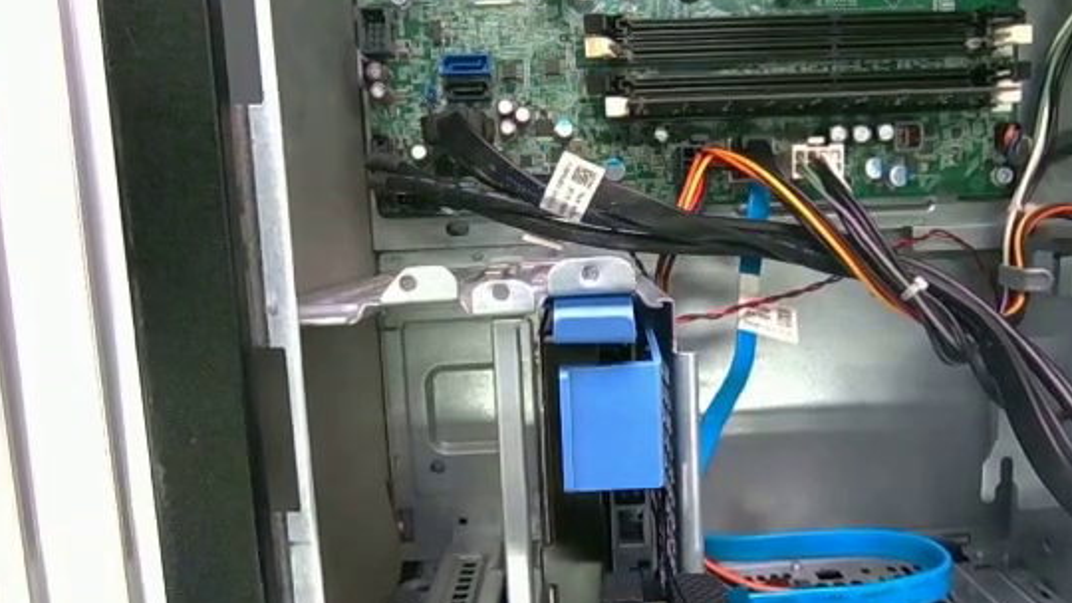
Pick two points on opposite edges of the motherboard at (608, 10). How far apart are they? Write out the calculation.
Physical span ≈ 24.0 cm
Endpoints: (360, 10), (1017, 10)
Span in pixels = 1017 − 360 = 657 px
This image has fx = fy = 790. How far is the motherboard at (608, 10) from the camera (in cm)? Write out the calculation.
Distance = focal length × physical span ÷ span in pixels = 790 × 24.0 ÷ 657 = 28.9 cm
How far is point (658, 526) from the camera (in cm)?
17.2
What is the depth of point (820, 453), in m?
0.331
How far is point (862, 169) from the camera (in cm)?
29.7
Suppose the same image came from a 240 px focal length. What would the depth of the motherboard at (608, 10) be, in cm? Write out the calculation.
Distance = focal length × physical span ÷ span in pixels = 240 × 24.0 ÷ 657 = 8.8 cm
